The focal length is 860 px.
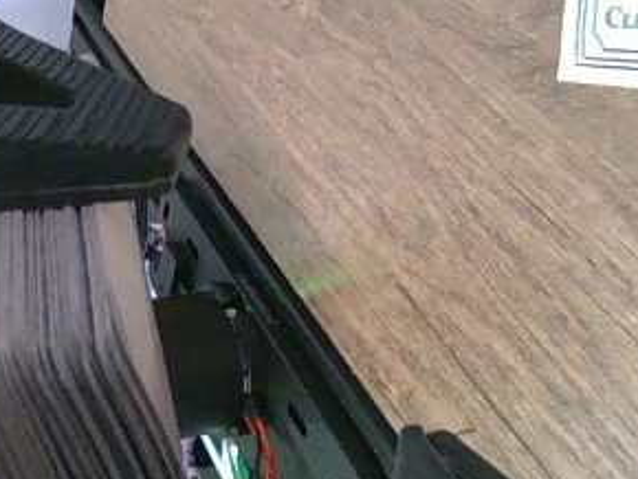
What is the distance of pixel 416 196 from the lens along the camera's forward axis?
290mm

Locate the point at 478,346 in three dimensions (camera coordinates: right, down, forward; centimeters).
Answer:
(4.7, 3.2, 27.5)

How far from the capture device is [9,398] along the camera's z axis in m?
0.076

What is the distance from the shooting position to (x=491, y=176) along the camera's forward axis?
0.261m

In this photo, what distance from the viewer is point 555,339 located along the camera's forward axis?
249 mm

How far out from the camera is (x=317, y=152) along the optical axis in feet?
1.102

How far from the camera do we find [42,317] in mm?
81

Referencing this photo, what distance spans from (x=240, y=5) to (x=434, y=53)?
0.425ft

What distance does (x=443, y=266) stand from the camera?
0.931ft

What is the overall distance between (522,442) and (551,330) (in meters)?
0.037

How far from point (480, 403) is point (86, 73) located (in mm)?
197

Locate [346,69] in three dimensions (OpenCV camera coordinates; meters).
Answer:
(0.010, -0.062, 0.314)

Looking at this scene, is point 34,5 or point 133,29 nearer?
point 133,29

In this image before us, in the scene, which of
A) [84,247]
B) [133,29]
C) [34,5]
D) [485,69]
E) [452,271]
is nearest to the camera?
[84,247]

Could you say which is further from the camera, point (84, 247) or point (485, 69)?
point (485, 69)

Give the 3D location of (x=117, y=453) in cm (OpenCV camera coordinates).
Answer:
(-1.9, 2.1, 8.2)

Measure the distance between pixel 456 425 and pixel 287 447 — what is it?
96 mm

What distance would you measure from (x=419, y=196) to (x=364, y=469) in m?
0.103

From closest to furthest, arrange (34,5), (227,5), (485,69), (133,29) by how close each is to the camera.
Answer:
(485,69), (227,5), (133,29), (34,5)

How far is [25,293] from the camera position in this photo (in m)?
0.084

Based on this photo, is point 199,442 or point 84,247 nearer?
point 84,247

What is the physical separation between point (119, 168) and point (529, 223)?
0.172 metres

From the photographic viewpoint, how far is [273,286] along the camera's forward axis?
373 millimetres
